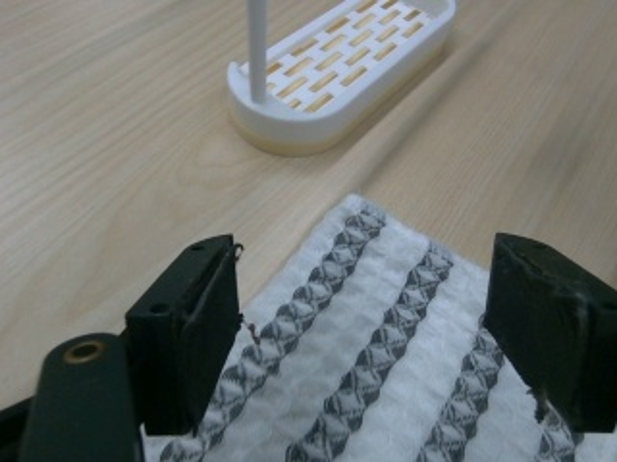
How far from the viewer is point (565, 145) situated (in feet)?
0.752

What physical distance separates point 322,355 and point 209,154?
4.54 inches

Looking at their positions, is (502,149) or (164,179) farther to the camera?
(502,149)

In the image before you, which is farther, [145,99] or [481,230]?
[145,99]

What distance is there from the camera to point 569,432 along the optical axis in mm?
143

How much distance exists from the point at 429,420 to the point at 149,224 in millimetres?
139

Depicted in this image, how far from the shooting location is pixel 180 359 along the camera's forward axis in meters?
0.070

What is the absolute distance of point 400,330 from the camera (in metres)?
0.161

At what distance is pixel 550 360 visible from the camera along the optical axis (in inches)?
2.89

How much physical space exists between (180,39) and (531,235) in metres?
0.229

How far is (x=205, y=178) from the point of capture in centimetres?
20.4

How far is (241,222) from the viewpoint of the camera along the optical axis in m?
0.191

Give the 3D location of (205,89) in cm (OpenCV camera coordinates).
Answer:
(-5.7, -7.9, 23.7)

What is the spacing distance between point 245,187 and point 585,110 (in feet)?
0.693

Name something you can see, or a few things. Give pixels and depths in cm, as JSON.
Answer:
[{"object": "rack", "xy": [348, 68], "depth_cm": 23.5}, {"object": "towel", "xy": [376, 328], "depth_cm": 16.1}]

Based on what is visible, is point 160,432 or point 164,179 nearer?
point 160,432

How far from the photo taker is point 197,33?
26.3 centimetres

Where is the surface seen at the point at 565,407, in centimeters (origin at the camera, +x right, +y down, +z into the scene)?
(4.4, 3.0, 6.9)
